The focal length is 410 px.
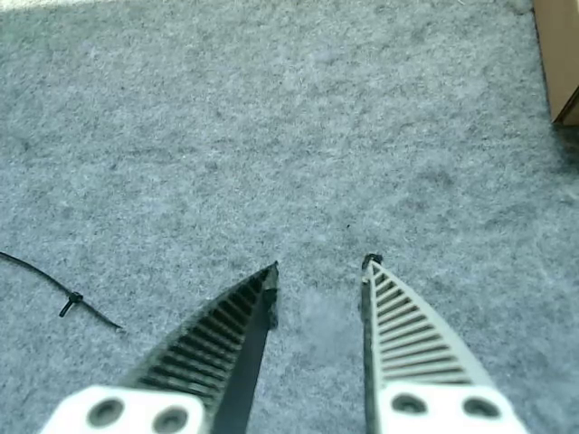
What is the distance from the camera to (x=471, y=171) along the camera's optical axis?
0.632ft

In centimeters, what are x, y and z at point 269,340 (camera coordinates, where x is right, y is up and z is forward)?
(-0.9, -5.7, 18.7)

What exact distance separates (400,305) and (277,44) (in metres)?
0.185

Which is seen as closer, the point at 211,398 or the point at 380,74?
the point at 211,398

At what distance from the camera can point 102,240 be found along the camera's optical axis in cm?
22.3

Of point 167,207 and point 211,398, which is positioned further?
point 167,207

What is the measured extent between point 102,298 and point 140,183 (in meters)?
0.065

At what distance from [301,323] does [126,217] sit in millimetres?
113

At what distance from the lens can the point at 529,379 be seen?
16.1 cm

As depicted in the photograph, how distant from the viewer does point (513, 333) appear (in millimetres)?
167

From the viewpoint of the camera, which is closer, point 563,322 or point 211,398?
point 211,398

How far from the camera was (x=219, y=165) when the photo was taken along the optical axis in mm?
223

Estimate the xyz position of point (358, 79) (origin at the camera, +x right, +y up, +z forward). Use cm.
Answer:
(3.8, 7.4, 22.2)

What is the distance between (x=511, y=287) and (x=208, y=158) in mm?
161

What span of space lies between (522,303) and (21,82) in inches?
12.82

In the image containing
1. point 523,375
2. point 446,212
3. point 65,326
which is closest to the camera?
point 523,375

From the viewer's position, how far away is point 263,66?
23.9 centimetres

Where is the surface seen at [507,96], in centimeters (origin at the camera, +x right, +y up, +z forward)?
(10.7, 5.9, 20.1)

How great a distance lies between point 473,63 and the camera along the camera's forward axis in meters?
0.211

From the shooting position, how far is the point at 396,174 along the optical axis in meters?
0.200

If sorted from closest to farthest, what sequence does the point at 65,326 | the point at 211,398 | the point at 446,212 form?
the point at 211,398, the point at 446,212, the point at 65,326

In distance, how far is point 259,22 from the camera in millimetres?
251

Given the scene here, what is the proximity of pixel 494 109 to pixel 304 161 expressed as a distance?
0.096m
